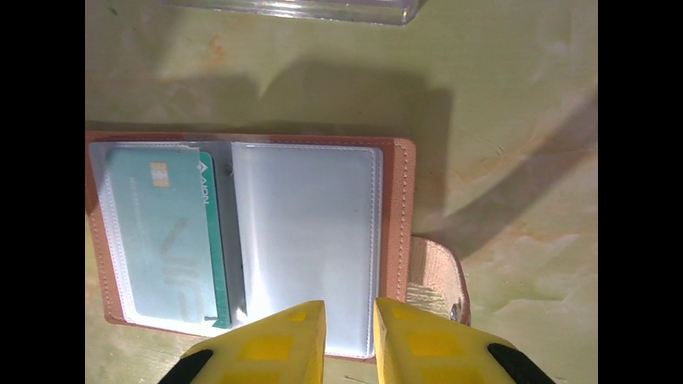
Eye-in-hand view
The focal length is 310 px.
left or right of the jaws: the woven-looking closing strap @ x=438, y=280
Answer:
Right.
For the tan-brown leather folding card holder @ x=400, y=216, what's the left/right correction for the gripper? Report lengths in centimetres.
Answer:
2.1 cm right.
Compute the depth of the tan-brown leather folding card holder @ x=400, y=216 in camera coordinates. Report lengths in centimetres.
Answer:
12.5 cm.
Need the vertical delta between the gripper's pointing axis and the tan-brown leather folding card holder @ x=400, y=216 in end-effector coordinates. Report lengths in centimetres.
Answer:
1.1 cm up.
